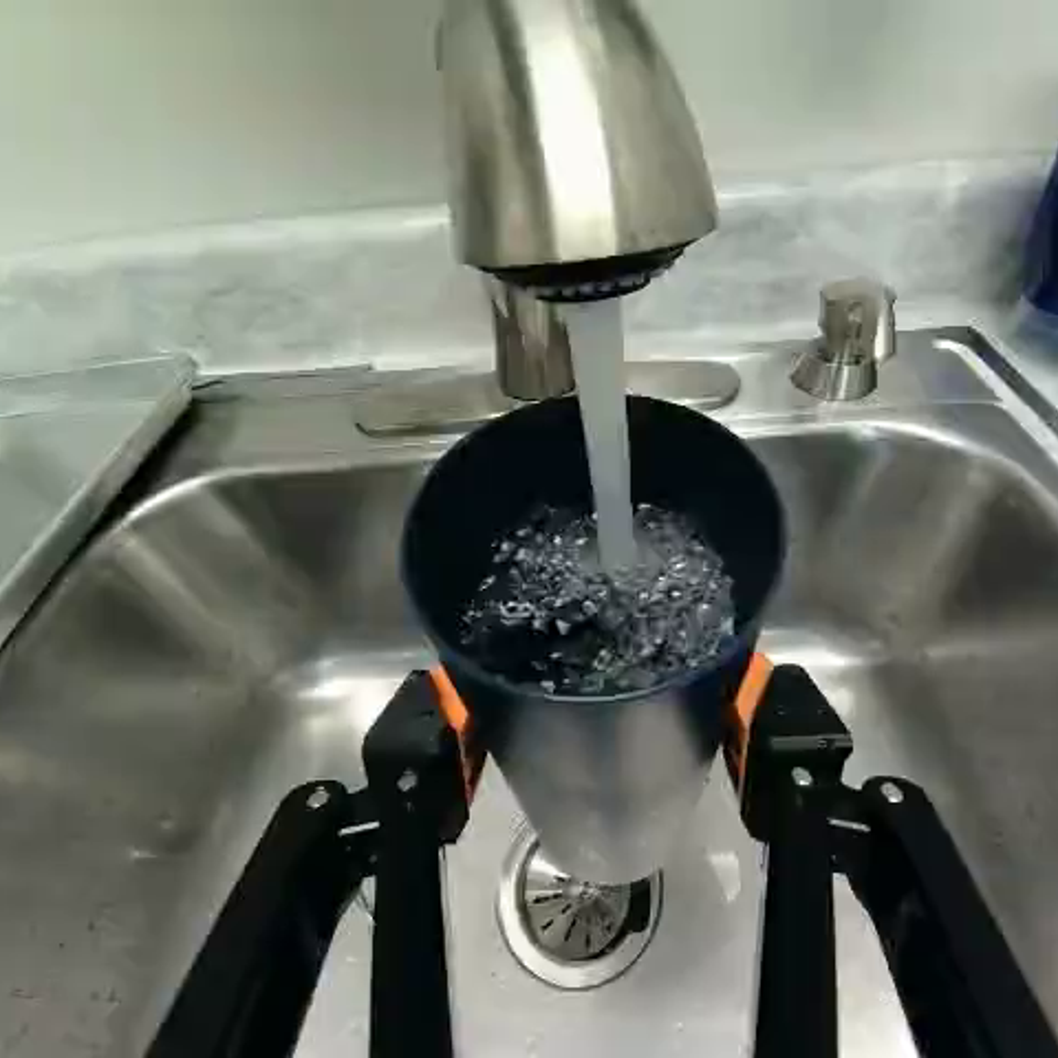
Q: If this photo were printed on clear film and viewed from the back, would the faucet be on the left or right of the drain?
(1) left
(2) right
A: 1
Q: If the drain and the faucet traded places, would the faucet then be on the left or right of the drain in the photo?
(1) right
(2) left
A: 2
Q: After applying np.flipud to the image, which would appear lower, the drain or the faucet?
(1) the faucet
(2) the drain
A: 1
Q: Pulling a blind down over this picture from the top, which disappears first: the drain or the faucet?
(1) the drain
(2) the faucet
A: 2
